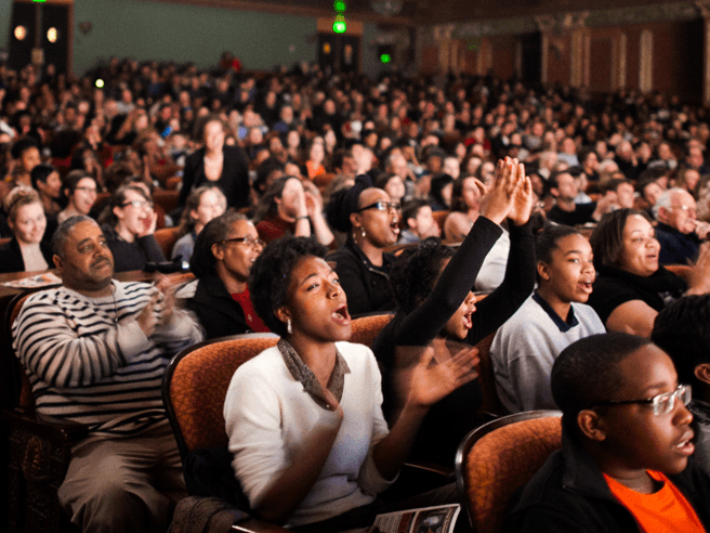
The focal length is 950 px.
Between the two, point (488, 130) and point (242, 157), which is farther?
point (488, 130)

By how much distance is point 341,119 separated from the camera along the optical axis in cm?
1195

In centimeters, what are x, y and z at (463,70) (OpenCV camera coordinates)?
(226, -411, 2044)

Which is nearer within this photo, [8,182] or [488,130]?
[8,182]

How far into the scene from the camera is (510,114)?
44.9ft

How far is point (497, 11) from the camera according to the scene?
1965 cm

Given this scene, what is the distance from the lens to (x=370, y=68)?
20.6 meters

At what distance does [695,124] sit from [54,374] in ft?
44.9

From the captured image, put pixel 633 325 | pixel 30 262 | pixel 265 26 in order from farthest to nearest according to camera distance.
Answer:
pixel 265 26
pixel 30 262
pixel 633 325

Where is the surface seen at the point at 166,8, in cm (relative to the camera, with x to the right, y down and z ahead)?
(-346, -474, 1725)

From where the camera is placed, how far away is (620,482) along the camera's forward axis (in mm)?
1485

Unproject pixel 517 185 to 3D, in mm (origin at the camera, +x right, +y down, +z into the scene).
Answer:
(363, -182, 2202)

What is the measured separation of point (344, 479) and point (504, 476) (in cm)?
37

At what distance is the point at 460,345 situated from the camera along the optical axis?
2.22m

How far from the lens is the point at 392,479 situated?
1829mm

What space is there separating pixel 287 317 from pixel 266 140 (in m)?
7.28

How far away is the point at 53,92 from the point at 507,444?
1091 centimetres

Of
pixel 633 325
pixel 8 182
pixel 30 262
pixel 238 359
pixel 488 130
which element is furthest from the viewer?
pixel 488 130

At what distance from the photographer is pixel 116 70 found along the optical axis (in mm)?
14204

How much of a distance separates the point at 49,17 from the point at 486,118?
7870 millimetres

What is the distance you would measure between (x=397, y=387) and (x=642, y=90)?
55.2 feet

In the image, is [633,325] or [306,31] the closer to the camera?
[633,325]

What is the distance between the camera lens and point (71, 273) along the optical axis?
7.72 feet
